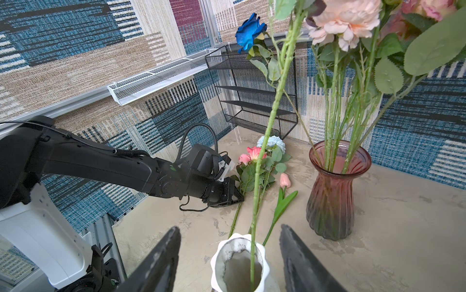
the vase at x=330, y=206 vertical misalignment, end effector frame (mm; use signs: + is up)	-183
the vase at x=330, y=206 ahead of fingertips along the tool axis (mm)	203
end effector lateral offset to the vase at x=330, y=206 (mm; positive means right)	+217
